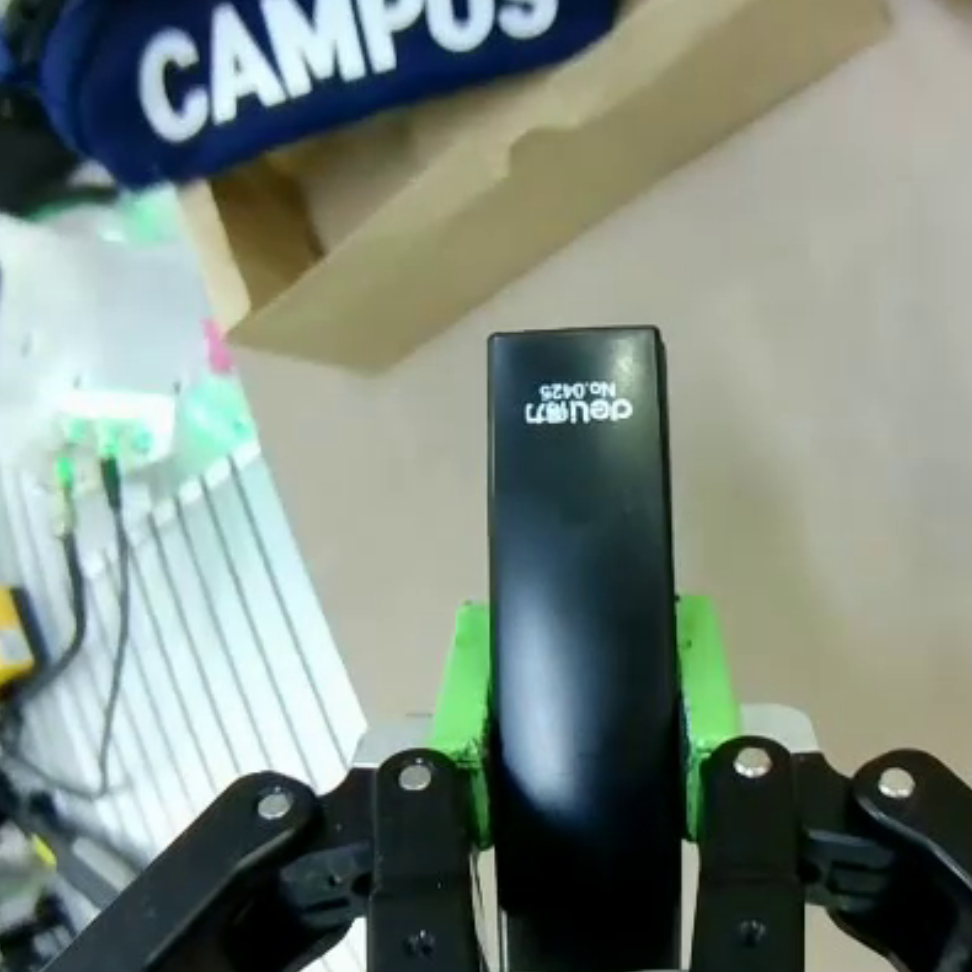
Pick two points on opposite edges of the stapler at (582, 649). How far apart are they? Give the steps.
Actual size ~ 2.6 cm
Edge pixels: (491, 650), (676, 649)
Size in pixels = sqrt((676 - 491)**2 + (650 - 649)**2) = 185 px
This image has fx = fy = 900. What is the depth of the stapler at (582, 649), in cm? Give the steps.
Depth = focal length * actual size / size in pixels = 900 * 2.6 / 185 = 12.6 cm
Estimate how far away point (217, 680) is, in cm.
56.5
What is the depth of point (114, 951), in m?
0.078
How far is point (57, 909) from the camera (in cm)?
61.2
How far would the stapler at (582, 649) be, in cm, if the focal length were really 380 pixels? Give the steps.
Depth = focal length * actual size / size in pixels = 380 * 2.6 / 185 = 5.3 cm
